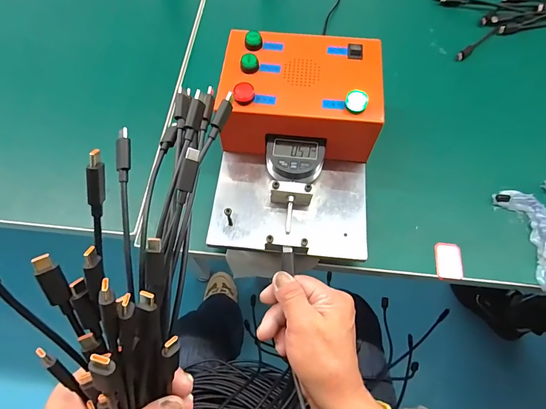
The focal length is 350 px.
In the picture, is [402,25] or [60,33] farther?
[60,33]

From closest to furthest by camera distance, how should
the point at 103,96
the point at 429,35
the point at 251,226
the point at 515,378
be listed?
the point at 251,226 < the point at 429,35 < the point at 515,378 < the point at 103,96

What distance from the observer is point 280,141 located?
33.7cm

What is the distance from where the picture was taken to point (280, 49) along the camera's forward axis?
0.342 meters

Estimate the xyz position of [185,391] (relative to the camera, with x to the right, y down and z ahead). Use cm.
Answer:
(-5.5, 11.8, 21.9)

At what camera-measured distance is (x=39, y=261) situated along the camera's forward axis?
0.562 ft

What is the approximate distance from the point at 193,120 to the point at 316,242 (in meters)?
0.162

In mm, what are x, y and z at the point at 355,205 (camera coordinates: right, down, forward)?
(81, 1, 342)

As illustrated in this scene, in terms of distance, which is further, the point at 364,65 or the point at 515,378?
the point at 515,378

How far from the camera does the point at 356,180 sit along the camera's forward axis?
355 millimetres

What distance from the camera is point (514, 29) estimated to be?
47.9 centimetres

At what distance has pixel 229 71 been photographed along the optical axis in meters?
0.329

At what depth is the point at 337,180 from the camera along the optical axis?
13.94 inches

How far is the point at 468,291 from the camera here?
105.1 centimetres

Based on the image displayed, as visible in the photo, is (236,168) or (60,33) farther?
(60,33)

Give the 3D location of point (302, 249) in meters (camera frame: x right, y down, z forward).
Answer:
(0.026, 0.040, 0.314)

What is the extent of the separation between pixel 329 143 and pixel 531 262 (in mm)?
230

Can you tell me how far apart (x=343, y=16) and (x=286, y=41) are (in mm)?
207

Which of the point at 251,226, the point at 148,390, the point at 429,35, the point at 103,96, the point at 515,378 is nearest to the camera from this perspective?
the point at 148,390

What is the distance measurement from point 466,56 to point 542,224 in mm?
245

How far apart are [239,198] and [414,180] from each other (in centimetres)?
20.6

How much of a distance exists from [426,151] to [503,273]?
0.155 m

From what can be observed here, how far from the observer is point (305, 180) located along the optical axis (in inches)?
13.40
